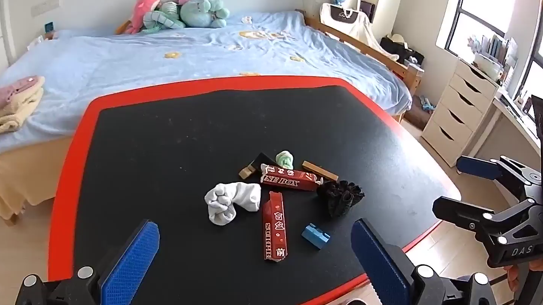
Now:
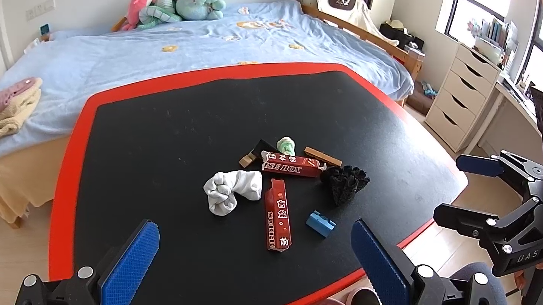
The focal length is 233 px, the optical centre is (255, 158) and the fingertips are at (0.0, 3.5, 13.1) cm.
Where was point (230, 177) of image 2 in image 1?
[230, 188]
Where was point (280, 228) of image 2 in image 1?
[277, 239]
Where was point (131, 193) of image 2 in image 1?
[132, 197]
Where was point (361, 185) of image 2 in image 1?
[355, 200]
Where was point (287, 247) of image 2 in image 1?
[283, 257]
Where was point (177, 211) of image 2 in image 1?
[177, 218]
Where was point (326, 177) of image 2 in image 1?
[322, 191]
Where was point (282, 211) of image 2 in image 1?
[279, 223]
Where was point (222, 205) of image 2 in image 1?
[222, 215]
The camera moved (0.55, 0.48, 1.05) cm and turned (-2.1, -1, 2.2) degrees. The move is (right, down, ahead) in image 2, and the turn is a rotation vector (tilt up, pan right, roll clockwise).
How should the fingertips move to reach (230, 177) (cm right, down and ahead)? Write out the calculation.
Same point in image 1: (230, 188)
Lens distortion: small
Without the rotation = (230, 188) rotated by (2.1, 1, -2.2) degrees = (235, 180)
Shift in x = 235 − 230 = 5 px, too small to triangulate
Depth ≈ 26.7 cm
Right of the camera = (x − centre x) × depth / focal length = (230 − 255) × 26.7 / 233 = -2.9 cm
Down from the camera = (y − centre y) × depth / focal length = (177 − 158) × 26.7 / 233 = 2.2 cm
From the fingertips = (right, down, depth) − fingertips = (-2.9, 2.2, 26.7) − (0.0, 3.5, 13.1) = (-2.9, -1.3, 13.6) cm
Between the fingers? no
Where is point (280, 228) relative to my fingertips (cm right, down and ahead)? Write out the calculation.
Same point in image 1: (277, 239)
Lens distortion: small
Without the rotation = (277, 239) rotated by (2.1, 1, -2.2) degrees = (284, 229)
Shift in x = 284 − 280 = 4 px, too small to triangulate
Depth ≈ 24.8 cm
Right of the camera ≈ 2.8 cm
Down from the camera ≈ 7.7 cm
From the fingertips = (right, down, depth) − fingertips = (2.8, 7.7, 24.8) − (0.0, 3.5, 13.1) = (2.8, 4.2, 11.7) cm
Between the fingers? no
